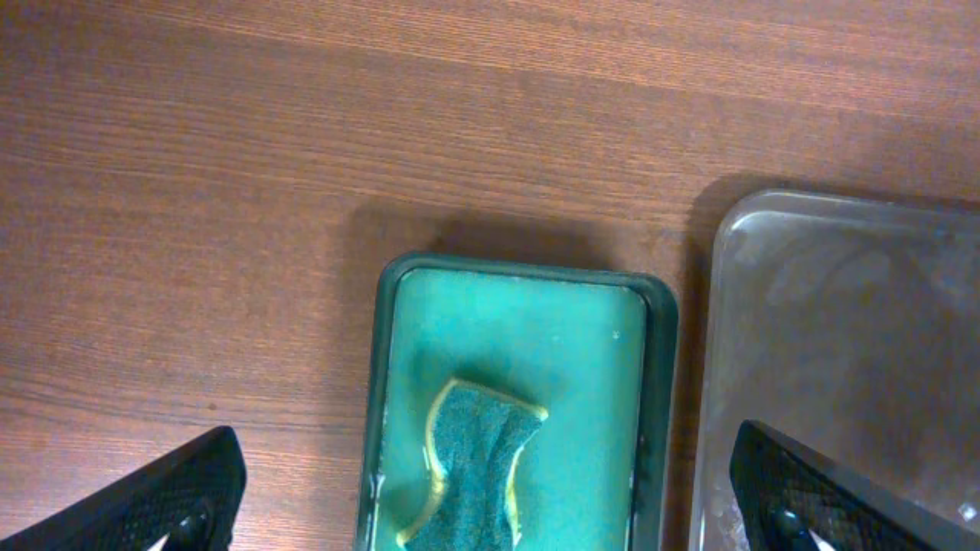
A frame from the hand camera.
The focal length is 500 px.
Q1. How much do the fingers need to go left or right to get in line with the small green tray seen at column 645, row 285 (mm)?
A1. Right by 102 mm.

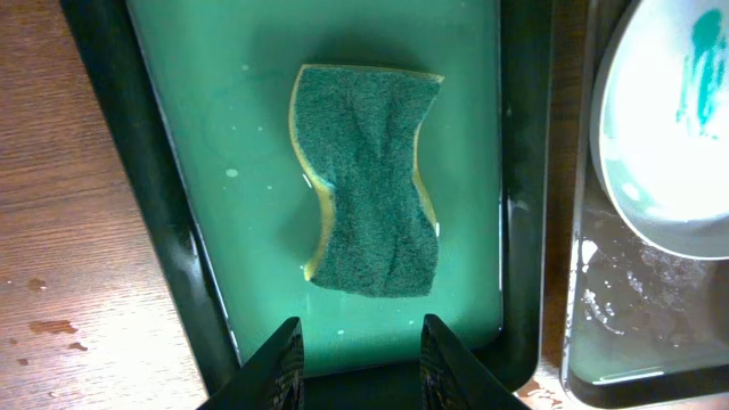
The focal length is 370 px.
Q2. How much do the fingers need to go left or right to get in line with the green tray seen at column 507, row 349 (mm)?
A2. Right by 92 mm.

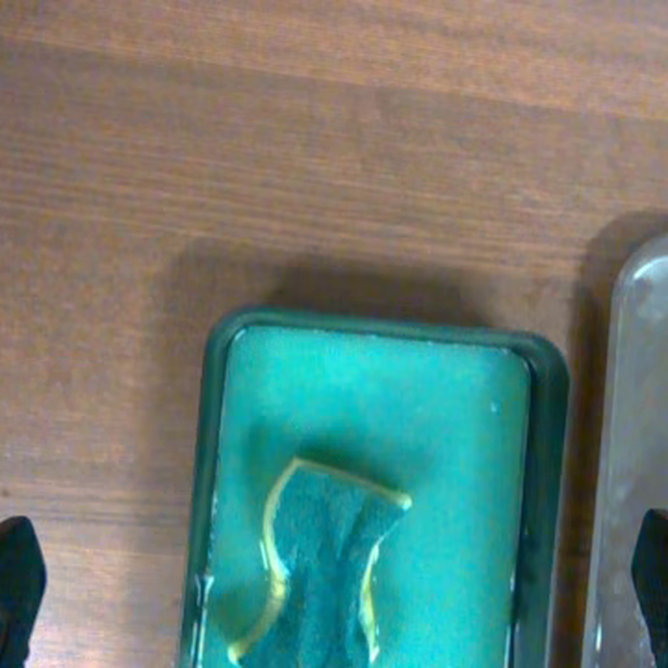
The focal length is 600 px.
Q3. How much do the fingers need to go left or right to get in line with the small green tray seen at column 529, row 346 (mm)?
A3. Right by 101 mm.

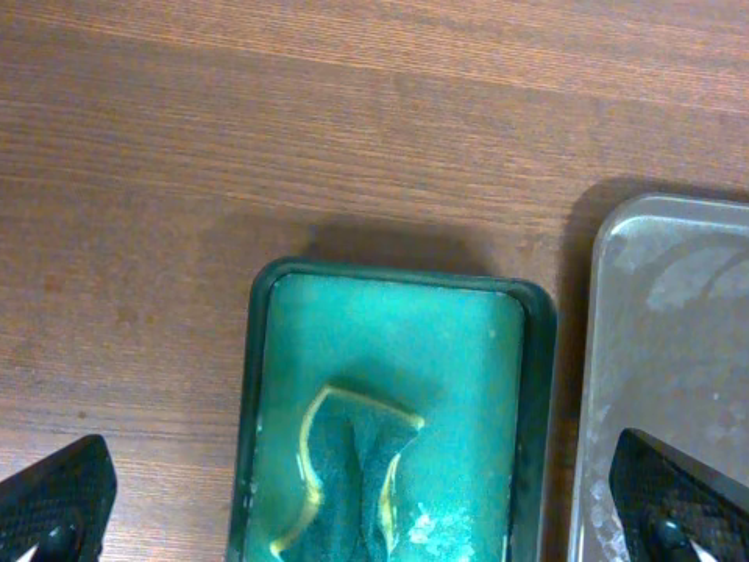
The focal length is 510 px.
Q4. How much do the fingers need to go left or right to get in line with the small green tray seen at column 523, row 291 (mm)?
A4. Right by 102 mm.

